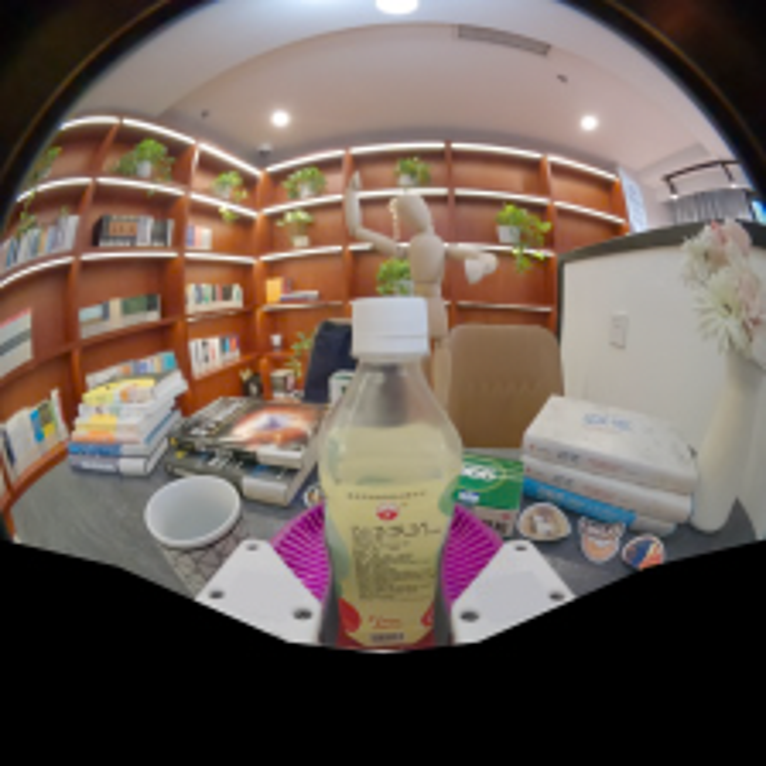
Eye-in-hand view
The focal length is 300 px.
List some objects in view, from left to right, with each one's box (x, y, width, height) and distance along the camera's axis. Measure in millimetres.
wooden bookshelf: [0, 116, 629, 311]; 2198 mm
white bowl: [144, 475, 95, 76]; 189 mm
book: [164, 448, 151, 58]; 308 mm
book: [171, 397, 154, 71]; 380 mm
purple basket: [270, 506, 233, 103]; 97 mm
green potted plant: [277, 209, 38, 41]; 2142 mm
green potted plant: [284, 168, 41, 30]; 1979 mm
green potted plant: [376, 260, 38, 34]; 2082 mm
green potted plant: [397, 157, 34, 31]; 1858 mm
brown chair: [448, 325, 116, 123]; 910 mm
book: [455, 451, 68, 86]; 222 mm
green potted plant: [496, 202, 55, 68]; 1799 mm

